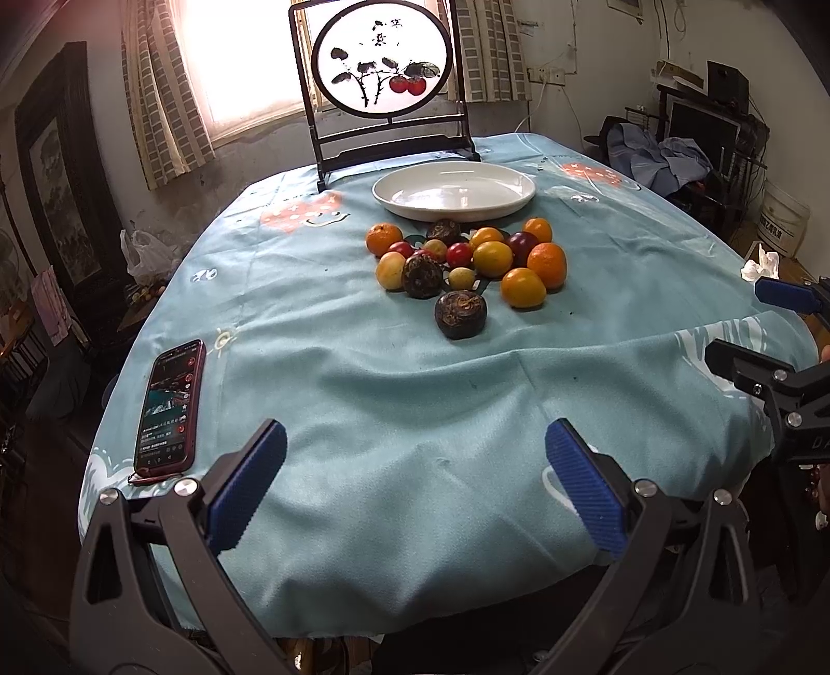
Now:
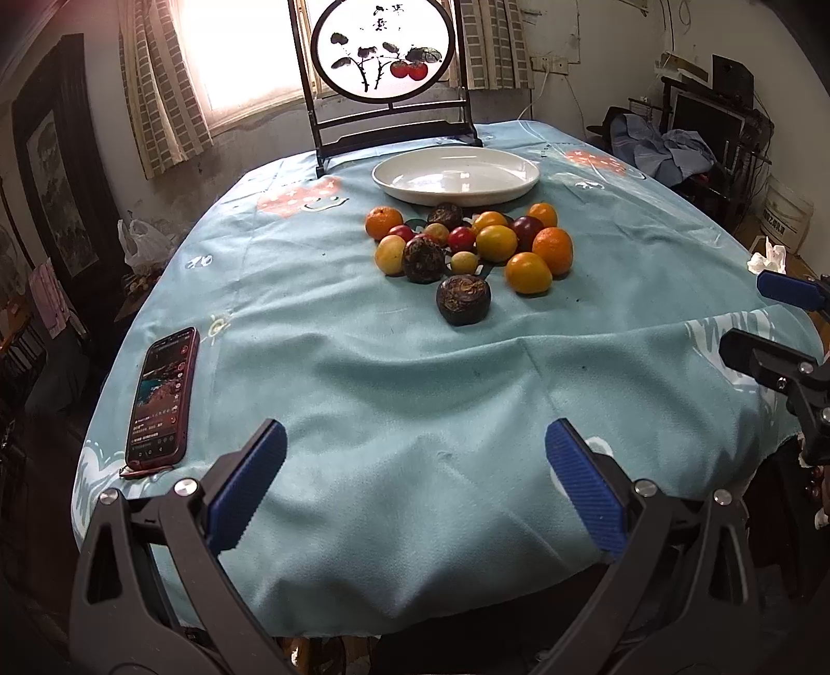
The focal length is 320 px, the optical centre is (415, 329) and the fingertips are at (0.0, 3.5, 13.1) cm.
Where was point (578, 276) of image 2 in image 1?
[572, 289]
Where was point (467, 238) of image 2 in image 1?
[465, 253]
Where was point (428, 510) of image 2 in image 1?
[428, 512]
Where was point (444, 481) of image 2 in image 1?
[443, 486]
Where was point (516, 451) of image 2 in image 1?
[511, 457]
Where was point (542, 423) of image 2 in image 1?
[535, 431]
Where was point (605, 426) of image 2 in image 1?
[595, 434]
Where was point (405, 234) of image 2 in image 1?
[405, 251]
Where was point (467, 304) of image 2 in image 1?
[464, 319]
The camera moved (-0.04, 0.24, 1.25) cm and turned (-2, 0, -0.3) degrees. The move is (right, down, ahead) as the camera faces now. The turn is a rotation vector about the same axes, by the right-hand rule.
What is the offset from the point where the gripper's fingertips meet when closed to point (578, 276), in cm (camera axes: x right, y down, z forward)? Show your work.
Match in image 1: (572, 289)
Lens distortion: too large to triangulate
Depth by eye ~ 28.2 cm
Right of the camera ~ 16.1 cm
Down from the camera ~ -5.2 cm
Offset = (right, down, depth) - fingertips = (16.1, -5.2, 28.2) - (0.0, 3.5, 13.1) = (16.1, -8.7, 15.1) cm
Would closing now pinch that exact spot? no
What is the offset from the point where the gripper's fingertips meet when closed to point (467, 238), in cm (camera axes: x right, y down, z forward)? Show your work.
Match in image 1: (465, 253)
Lens distortion: small
Without the rotation = (465, 253) rotated by (2, 0, 0.3) degrees = (466, 241)
Disparity in y = 241 - 238 = 3 px, too small to triangulate
Depth by eye ~ 31.5 cm
Right of the camera ~ 5.4 cm
Down from the camera ~ -9.4 cm
Offset = (right, down, depth) - fingertips = (5.4, -9.4, 31.5) - (0.0, 3.5, 13.1) = (5.4, -12.9, 18.4) cm
Would closing now pinch that exact spot? no
